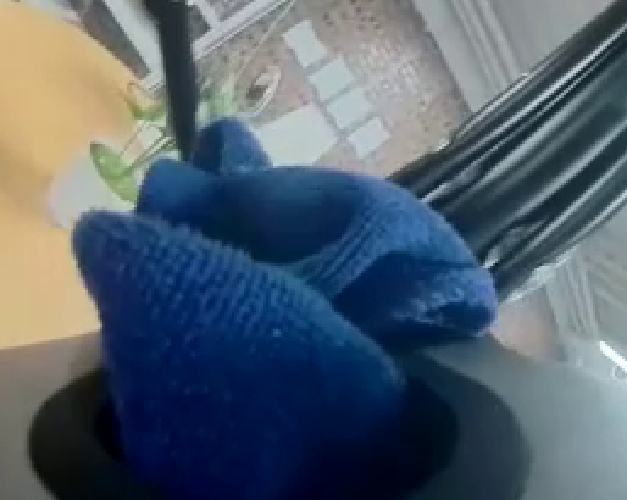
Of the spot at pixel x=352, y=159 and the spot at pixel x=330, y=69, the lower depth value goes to the spot at pixel x=330, y=69.
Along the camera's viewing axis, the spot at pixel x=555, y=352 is 4.7 metres out.
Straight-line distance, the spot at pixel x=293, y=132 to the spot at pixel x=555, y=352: 5.4 metres.
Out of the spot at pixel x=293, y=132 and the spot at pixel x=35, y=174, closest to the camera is the spot at pixel x=35, y=174.
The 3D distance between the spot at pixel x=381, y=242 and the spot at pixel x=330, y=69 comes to 2.7 metres.
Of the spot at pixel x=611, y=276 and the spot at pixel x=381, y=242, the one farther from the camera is the spot at pixel x=611, y=276.
